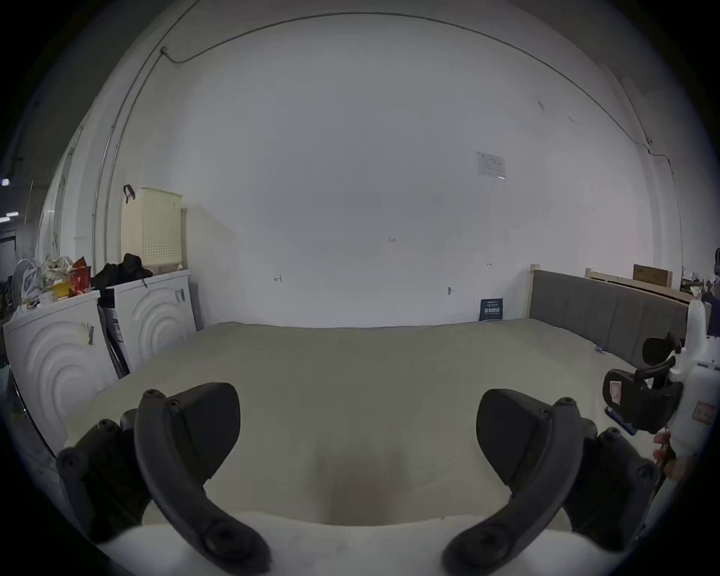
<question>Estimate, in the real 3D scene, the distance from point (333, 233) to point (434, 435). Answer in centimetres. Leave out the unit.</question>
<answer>100.1</answer>
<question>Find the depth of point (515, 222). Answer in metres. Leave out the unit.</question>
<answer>1.087</answer>
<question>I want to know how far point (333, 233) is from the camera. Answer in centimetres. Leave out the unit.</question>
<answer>110.5</answer>
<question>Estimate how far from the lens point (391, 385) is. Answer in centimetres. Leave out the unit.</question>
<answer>60.3</answer>
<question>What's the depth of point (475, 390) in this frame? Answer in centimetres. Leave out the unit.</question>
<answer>52.8</answer>
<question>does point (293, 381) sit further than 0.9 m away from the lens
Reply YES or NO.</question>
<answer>NO.</answer>
